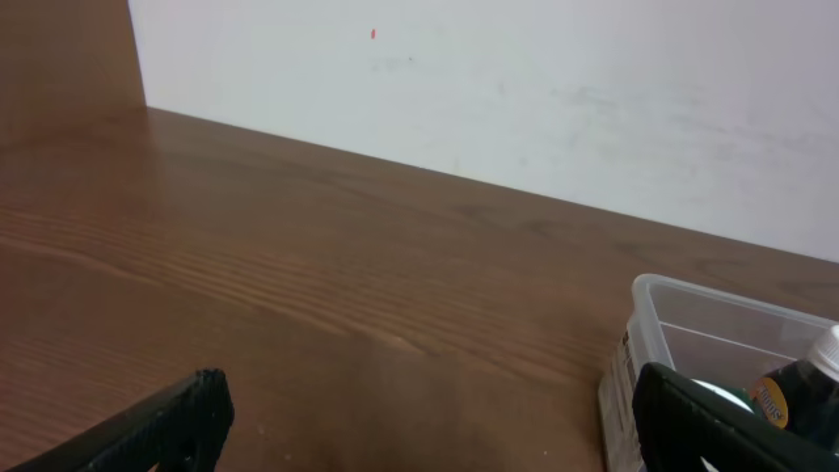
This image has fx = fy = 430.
**Question:** Q: lateral offset of the white cap from the end effector's fingertips. Use a full sentence.
**Answer:** The arm's lateral step to align the jaws with the white cap is 8.6 inches right.

**Question:** how far should the hand go to the side and up or down to be in front of the bottle
Use a full sentence.
**Answer:** For a straight-on approach to the bottle, shift the end effector 8.3 inches right and 4.4 inches down.

**Question:** how far do I still have to push forward to be even with the bottle
Use a full sentence.
**Answer:** Counting only the direction the gripper points, the bottle is ahead of the jaw tips by 4.1 inches.

**Question:** Give the along-axis distance from the fingertip plane to the white cap. Use a full sentence.
**Answer:** The gripper's remaining advance to be level with the white cap is 4.2 inches.

